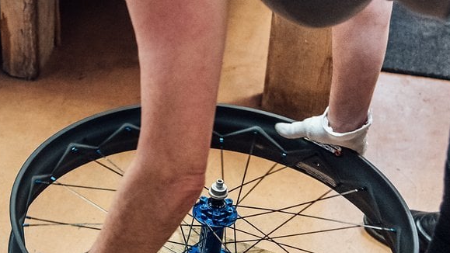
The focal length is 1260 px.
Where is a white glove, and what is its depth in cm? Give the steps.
Pixel: (326, 133)
Edge pixels: (275, 126), (366, 136)
Span in pixels = √((366 − 275)² + (136 − 126)²) = 92 px
Physical span ≈ 13.8 cm
Depth = focal length × physical span / span in pixels = 1260 × 13.8 / 92 = 189.0 cm
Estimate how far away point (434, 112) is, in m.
2.56
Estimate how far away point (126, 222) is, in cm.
147.2
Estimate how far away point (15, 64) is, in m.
2.59
